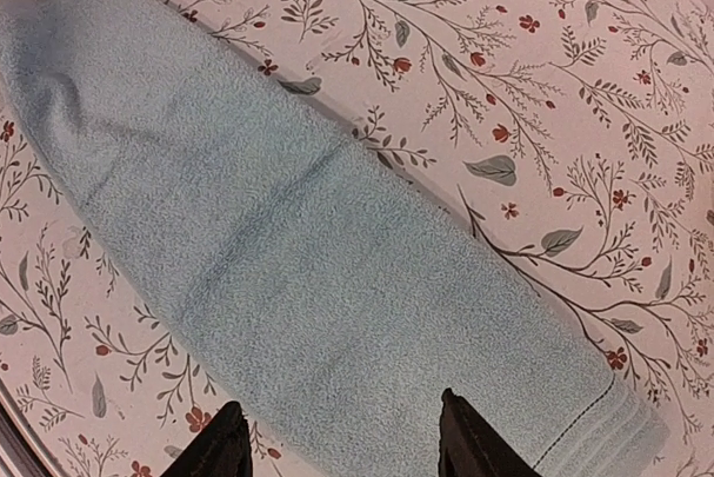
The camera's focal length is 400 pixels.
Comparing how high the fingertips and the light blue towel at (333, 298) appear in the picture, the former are lower.
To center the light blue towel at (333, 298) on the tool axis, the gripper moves 0.004 metres left and 0.049 metres down.
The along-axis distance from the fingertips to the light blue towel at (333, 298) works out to 0.117 metres.
